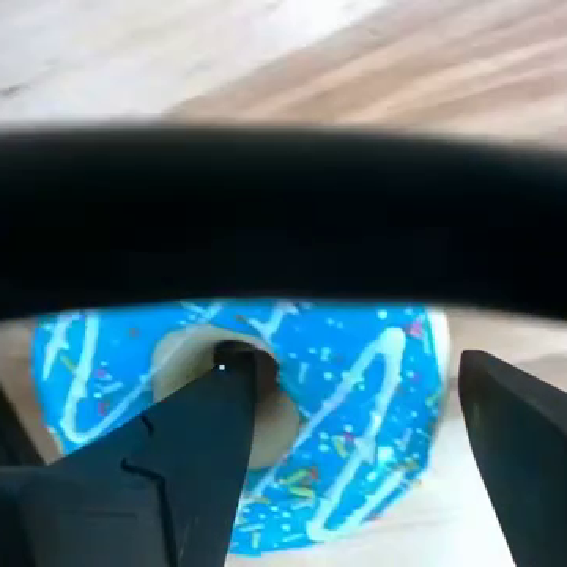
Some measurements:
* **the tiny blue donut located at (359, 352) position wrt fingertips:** Left by 0.2 cm / up by 1.2 cm / back by 1.2 cm
